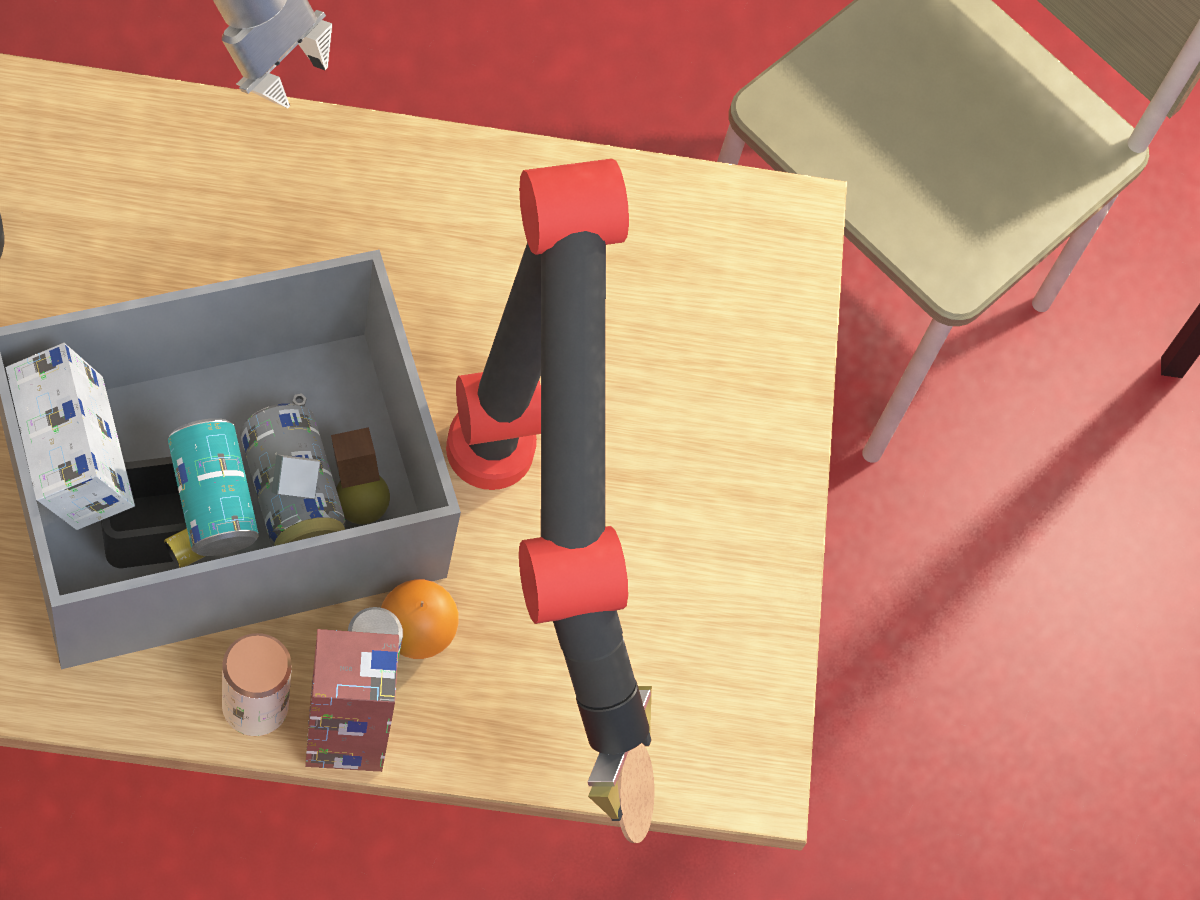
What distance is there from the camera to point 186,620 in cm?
260.3

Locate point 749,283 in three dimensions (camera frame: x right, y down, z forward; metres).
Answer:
(0.165, -0.184, 2.911)

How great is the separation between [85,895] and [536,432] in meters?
1.106

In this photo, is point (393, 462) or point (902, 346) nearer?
point (393, 462)

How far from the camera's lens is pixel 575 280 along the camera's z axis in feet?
7.153

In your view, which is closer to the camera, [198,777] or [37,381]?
[37,381]

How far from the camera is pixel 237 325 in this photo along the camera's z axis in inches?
106.68

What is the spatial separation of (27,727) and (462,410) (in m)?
0.534

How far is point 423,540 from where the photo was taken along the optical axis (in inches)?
102.40

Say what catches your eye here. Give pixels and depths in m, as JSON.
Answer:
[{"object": "can", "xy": [256, 684], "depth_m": 2.513}, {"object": "ball", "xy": [364, 501], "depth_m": 2.680}]

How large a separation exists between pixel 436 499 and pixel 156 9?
1.609 m

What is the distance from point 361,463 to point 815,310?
565 mm

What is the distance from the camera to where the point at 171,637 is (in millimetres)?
2632

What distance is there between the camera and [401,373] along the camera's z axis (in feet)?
8.709

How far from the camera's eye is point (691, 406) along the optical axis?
9.309ft

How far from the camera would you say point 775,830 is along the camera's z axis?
104.27 inches

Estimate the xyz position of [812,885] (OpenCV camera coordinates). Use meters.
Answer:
(0.285, 0.584, 3.530)
